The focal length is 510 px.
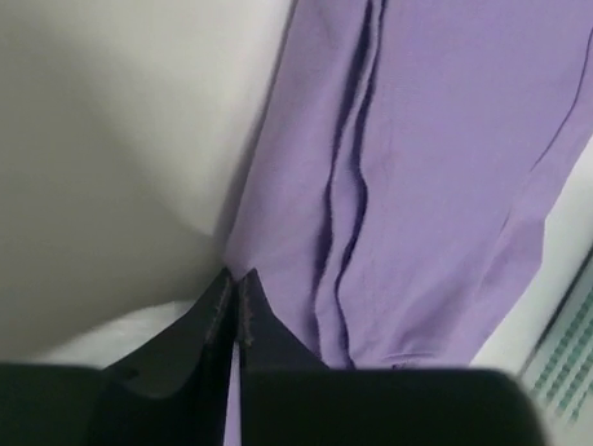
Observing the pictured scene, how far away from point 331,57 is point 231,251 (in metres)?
0.06

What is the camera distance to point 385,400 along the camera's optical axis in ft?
0.11

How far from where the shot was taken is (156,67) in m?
0.10

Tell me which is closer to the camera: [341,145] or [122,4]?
[122,4]

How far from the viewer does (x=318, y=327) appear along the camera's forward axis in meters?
0.19

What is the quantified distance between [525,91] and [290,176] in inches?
5.71

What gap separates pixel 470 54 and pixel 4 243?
0.538 ft

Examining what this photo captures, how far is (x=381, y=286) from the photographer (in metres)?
0.21

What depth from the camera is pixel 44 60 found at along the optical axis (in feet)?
0.29

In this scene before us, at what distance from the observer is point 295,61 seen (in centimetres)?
13.0

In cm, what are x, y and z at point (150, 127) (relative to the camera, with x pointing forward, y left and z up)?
(11.0, 3.2, 2.1)

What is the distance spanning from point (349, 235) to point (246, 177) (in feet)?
0.17

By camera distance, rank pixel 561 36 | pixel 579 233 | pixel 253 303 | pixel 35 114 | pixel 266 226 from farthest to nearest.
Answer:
pixel 579 233 > pixel 561 36 > pixel 266 226 > pixel 253 303 > pixel 35 114

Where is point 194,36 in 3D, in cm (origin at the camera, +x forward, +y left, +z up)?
(10.9, 2.2, 4.1)

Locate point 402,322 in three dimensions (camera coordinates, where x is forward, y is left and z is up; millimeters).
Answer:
(237, -48, -46)

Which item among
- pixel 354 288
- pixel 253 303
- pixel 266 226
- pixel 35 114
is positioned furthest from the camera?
pixel 354 288

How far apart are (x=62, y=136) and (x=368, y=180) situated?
0.10 metres

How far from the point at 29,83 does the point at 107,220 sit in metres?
0.04

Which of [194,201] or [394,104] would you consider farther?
[394,104]

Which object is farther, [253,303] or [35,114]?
[253,303]

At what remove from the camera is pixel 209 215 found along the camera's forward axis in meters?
0.14

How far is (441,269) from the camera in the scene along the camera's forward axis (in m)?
0.24

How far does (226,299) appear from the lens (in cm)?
12.0
